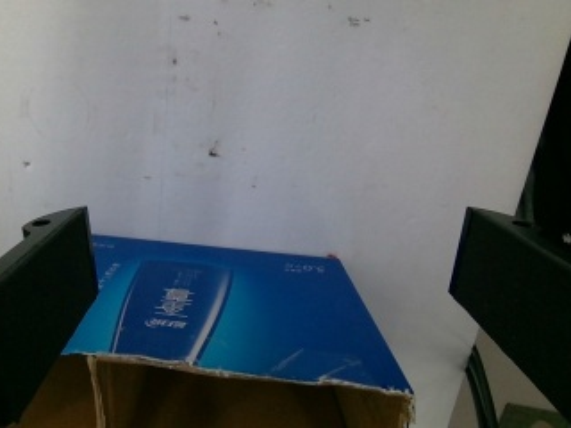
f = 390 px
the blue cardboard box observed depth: 20 cm
